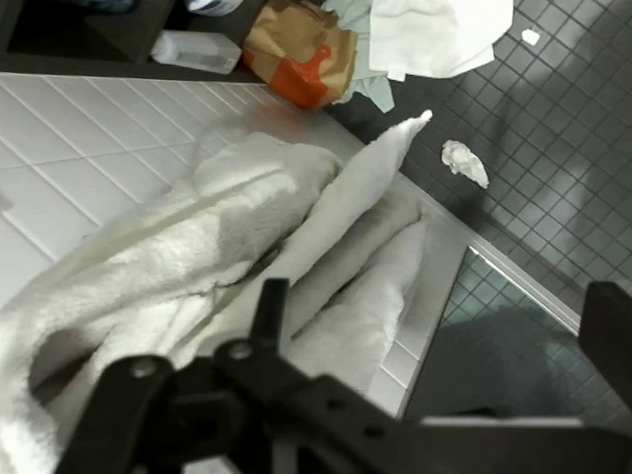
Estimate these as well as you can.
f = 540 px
distance camera the thick off-white plush towel at column 180, row 246
Answer:
306 mm.
From the camera, how far is the surface at column 92, row 328?
Answer:
Estimated at 269 mm.
What's the distance from my viewpoint to the crumpled white paper at column 464, row 164?
Answer:
Depth: 1410 mm.
depth of the surface at column 616, row 340
Answer:
That's 138 mm.
Taking depth into account, what's the distance between the thick off-white plush towel at column 180, row 246 and the crumpled white paper at column 464, row 164?
Answer:
It's about 1213 mm.
distance from camera to the surface at column 294, row 39?
Answer:
About 1145 mm.
How far is the surface at column 54, row 53 from where the picture was taken?
Answer:
It's 738 mm away.
I'd like the distance from the camera to the surface at column 509, row 380.
Answer:
The depth is 1432 mm.
